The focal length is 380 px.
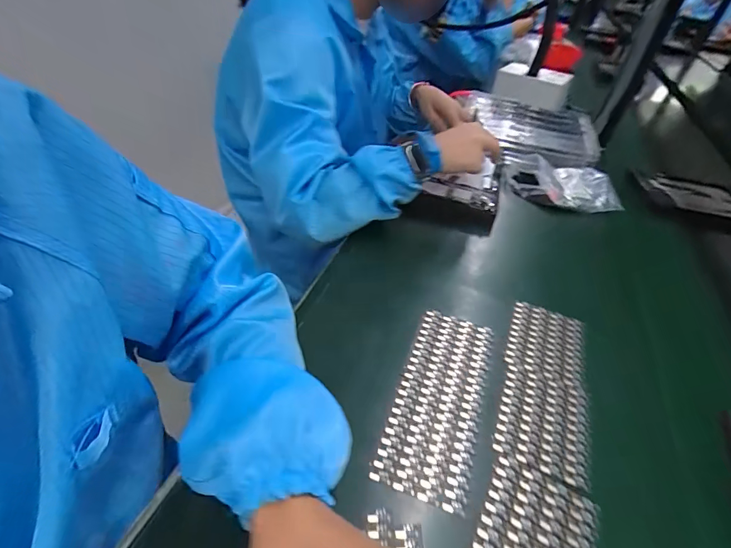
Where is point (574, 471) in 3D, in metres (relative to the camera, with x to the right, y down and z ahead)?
(0.177, 0.168, 0.319)

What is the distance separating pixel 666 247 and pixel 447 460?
72.2 centimetres

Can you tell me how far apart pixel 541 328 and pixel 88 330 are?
0.428 m

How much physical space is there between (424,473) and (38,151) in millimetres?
331

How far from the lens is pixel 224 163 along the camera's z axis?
28.27 inches

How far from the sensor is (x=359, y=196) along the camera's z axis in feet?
1.698

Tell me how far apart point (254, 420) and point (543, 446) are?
0.255 metres

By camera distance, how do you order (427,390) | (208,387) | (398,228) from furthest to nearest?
(398,228)
(427,390)
(208,387)

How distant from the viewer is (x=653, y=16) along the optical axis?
71.4cm

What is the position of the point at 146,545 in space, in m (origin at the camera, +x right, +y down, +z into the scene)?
(-0.157, 0.195, 0.270)

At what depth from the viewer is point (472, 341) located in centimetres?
41.9

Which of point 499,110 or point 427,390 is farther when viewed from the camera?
point 499,110

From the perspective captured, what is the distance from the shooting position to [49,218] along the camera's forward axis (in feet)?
0.607

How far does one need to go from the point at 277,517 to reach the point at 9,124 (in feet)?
0.773

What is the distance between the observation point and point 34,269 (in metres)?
0.181

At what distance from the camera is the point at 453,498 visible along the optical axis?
0.974 feet

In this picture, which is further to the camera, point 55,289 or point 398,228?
point 398,228

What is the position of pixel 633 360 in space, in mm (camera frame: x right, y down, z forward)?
(274, 89, 384)

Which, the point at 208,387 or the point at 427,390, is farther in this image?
the point at 427,390

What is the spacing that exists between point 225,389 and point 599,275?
0.859 meters

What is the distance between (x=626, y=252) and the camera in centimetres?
79.1

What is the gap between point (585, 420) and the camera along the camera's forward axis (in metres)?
0.356

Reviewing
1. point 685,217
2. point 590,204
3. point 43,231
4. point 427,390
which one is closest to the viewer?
point 43,231
